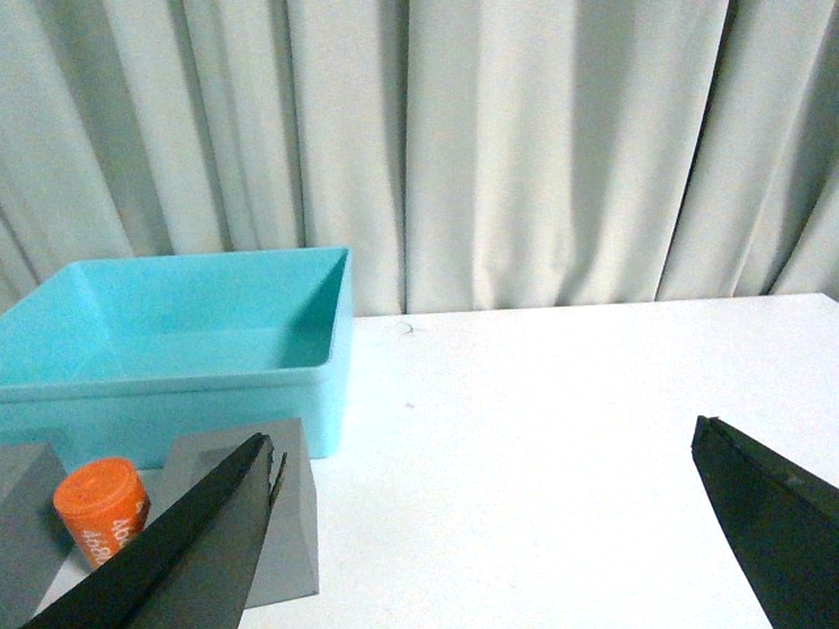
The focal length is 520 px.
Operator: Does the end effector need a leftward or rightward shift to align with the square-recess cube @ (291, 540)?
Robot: left
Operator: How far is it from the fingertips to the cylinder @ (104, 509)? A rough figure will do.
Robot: about 31 cm
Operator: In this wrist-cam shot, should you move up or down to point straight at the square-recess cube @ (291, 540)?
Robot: down
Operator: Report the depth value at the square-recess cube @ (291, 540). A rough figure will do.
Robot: about 32 cm
